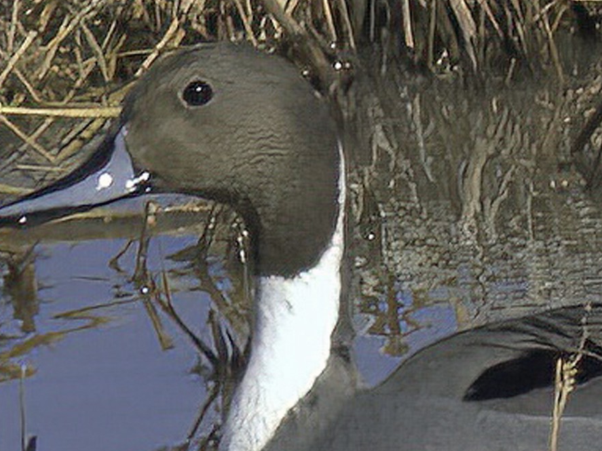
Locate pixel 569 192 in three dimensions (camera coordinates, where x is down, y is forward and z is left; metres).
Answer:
(-0.08, 10.52, -0.68)

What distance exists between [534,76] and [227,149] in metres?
5.91

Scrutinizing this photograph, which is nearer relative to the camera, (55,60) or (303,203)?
(303,203)

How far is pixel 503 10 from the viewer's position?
12236 millimetres

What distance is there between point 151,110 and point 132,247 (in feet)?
11.0

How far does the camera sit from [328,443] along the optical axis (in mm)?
6475

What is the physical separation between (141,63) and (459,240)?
2.61 meters

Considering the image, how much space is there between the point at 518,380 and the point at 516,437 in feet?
0.56

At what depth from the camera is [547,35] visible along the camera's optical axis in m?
12.3

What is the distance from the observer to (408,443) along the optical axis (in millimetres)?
6346

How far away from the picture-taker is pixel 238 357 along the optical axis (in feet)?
26.8

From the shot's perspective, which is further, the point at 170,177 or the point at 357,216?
the point at 357,216

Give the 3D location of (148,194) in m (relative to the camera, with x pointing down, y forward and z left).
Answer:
(-0.05, 6.79, 0.25)

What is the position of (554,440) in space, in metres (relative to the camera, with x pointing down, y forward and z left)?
(0.29, 5.50, -0.34)

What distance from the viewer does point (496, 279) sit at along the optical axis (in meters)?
9.32

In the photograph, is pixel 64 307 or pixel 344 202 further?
pixel 64 307

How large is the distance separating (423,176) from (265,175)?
14.7ft

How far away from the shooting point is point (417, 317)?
8.93 m

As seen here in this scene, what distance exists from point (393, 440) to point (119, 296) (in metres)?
3.11

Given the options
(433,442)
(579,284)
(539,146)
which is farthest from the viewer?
(539,146)

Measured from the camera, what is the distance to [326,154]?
6.58m

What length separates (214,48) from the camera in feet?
21.7

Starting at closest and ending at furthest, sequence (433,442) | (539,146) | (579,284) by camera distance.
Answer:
(433,442) < (579,284) < (539,146)
